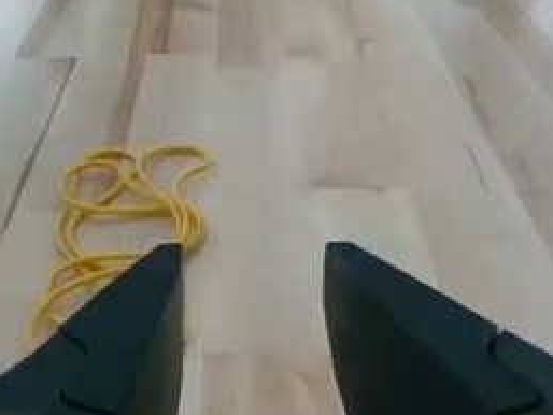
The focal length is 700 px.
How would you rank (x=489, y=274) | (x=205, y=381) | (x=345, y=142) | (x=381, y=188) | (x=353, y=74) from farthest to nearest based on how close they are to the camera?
(x=353, y=74)
(x=345, y=142)
(x=381, y=188)
(x=489, y=274)
(x=205, y=381)

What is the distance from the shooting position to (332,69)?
408mm

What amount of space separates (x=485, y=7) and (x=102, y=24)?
26.2cm

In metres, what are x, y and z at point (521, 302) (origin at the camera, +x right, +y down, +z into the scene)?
(0.087, 0.033, 0.265)

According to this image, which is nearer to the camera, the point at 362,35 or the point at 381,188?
the point at 381,188

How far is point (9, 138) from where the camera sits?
0.35 metres

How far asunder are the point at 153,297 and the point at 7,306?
0.20 meters

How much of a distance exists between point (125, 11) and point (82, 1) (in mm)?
43

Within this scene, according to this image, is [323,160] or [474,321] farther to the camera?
[323,160]

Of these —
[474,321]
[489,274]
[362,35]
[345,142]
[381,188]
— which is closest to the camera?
[474,321]

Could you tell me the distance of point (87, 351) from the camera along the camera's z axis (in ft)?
0.23

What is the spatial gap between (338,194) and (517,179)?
8.0 cm

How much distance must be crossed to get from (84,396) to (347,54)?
384mm

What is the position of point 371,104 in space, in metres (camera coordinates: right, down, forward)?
(0.050, -0.056, 0.378)

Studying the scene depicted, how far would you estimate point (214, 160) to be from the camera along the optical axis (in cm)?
33.3

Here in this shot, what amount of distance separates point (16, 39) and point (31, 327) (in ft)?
0.87

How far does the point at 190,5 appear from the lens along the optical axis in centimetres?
49.0

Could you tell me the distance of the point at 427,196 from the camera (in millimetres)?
314

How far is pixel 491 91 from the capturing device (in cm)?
38.9

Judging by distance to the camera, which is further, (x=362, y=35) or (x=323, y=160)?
(x=362, y=35)

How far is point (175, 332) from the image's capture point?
0.09 m

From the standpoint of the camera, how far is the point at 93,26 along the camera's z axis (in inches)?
18.21

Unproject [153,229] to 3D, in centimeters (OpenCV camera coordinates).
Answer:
(-5.2, 0.9, 29.3)
